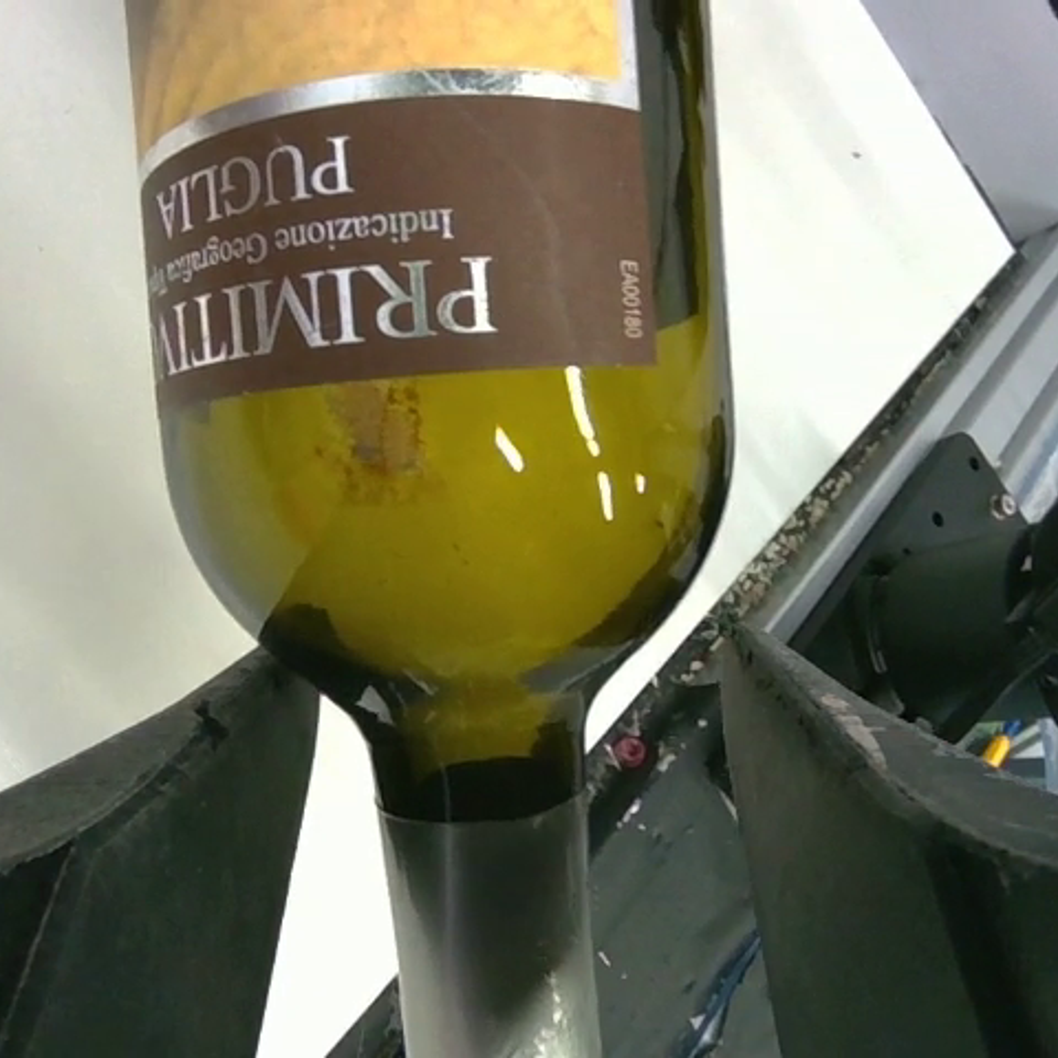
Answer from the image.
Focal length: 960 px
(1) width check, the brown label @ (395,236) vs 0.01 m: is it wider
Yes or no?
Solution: yes
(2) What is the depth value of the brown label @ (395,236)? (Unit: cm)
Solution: ~9.3 cm
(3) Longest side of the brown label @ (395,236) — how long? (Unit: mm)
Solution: ~55 mm
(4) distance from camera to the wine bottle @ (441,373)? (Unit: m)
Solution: ~0.094 m
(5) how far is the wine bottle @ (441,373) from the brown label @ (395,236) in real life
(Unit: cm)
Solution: ~1.4 cm
